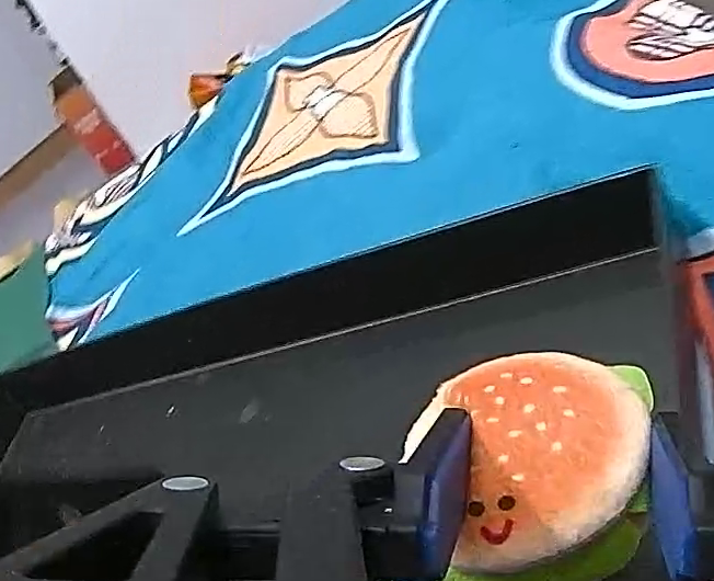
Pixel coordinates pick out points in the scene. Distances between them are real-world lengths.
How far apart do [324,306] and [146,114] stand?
54.62 inches

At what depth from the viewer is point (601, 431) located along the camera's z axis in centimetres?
13.0

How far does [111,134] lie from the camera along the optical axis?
220.9cm

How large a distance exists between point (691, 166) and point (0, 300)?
593 millimetres

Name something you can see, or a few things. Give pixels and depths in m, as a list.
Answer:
- plush burger (539, 475): 0.128 m

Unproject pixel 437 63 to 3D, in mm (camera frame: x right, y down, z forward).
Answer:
(47, -140, 490)

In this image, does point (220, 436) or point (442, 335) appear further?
point (220, 436)

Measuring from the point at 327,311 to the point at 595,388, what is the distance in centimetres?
21.3

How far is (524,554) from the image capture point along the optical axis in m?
0.125

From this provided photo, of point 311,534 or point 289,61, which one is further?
point 289,61

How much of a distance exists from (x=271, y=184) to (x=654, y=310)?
0.311m

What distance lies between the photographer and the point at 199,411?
0.374m

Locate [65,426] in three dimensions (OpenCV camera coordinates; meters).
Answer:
(-0.171, 0.078, 0.446)

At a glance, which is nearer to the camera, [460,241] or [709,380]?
[709,380]

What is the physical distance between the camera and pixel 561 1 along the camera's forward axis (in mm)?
465

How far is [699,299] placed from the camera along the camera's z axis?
0.244m

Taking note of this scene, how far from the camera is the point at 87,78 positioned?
1.554 meters

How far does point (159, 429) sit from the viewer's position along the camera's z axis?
15.11 inches
